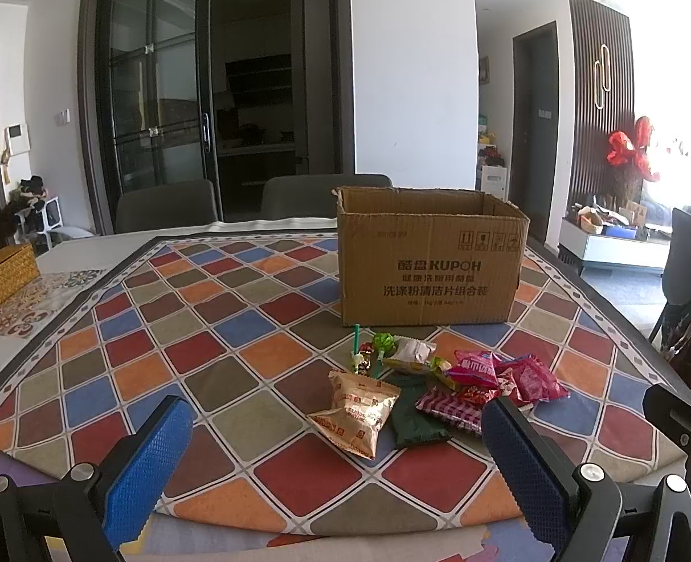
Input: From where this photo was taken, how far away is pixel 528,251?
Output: Looks like 27.5 inches.
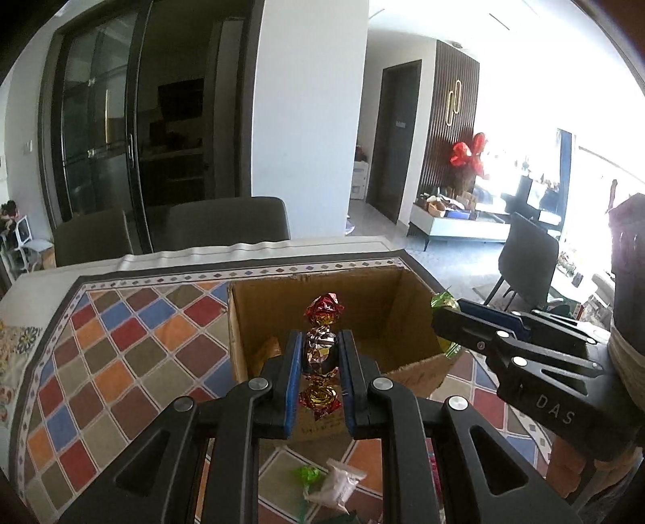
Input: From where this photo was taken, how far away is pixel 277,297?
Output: Looks like 11.4 inches.
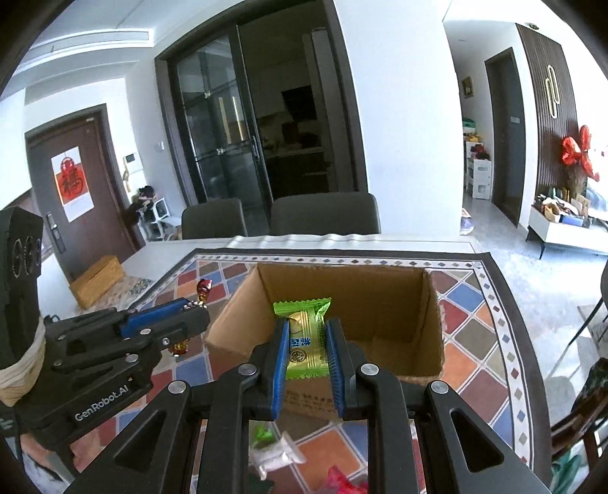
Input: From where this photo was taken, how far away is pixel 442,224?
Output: Looks like 50.6 inches.
